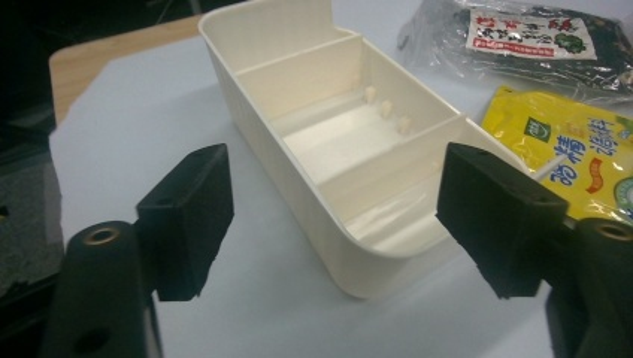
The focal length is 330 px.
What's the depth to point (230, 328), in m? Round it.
0.20 m

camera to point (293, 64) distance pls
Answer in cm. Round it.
27 cm

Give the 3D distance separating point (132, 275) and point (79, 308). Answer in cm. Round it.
1 cm

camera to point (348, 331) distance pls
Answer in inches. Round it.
8 in

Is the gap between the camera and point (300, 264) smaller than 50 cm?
Yes

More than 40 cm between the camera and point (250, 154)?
No

